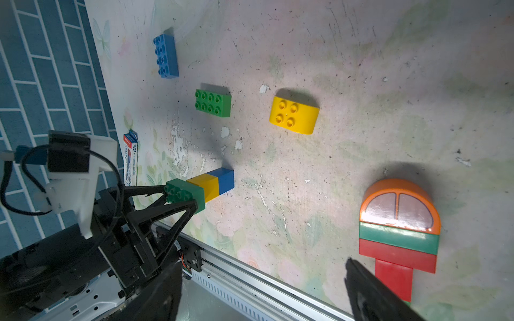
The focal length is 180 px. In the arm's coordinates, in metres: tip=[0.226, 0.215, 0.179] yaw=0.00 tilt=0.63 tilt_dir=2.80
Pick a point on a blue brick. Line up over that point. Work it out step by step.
Blue brick: at (165, 55)
Going straight down, the gripper lands at: (335, 179)
Error right in the image ≈ -0.317 m
Error up in the image ≈ 0.171 m
Image right, in the arm's axes = (cos(yaw), sin(yaw)) = (cos(0.00), sin(0.00)) = (1.000, 0.000)
Image up, in the arm's axes = (-sin(yaw), cos(yaw)) = (0.000, 1.000)
Move = error right · image right + error up · image up = -0.317 · (1.000, 0.000) + 0.171 · (0.000, 1.000) = (-0.317, 0.171) m
New position = tip + move = (0.226, 0.215) + (-0.317, 0.171) = (-0.091, 0.386) m
Length of the move = √((-0.317)² + 0.171²) = 0.360 m
Lined up already (within 0.02 m)? 0.360 ≥ 0.02, so no
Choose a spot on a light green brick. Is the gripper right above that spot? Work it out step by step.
Light green brick: at (212, 102)
Going straight down, the gripper lands at: (335, 179)
Error right in the image ≈ -0.193 m
Error up in the image ≈ 0.089 m
Image right, in the arm's axes = (cos(yaw), sin(yaw)) = (cos(0.00), sin(0.00)) = (1.000, 0.000)
Image up, in the arm's axes = (-sin(yaw), cos(yaw)) = (0.000, 1.000)
Move = error right · image right + error up · image up = -0.193 · (1.000, 0.000) + 0.089 · (0.000, 1.000) = (-0.193, 0.089) m
New position = tip + move = (0.226, 0.215) + (-0.193, 0.089) = (0.033, 0.304) m
Length of the move = √((-0.193)² + 0.089²) = 0.213 m
Lined up (within 0.02 m)? 0.213 ≥ 0.02, so no
